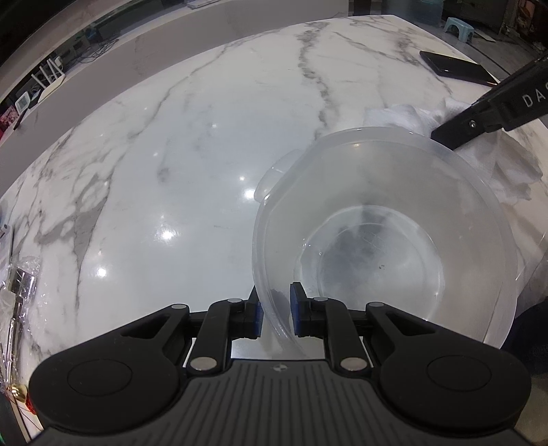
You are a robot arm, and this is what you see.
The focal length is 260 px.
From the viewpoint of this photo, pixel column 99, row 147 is 30.6 centimetres away.
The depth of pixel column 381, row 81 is 30.2 centimetres.
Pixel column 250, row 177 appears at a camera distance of 24.5 centimetres.
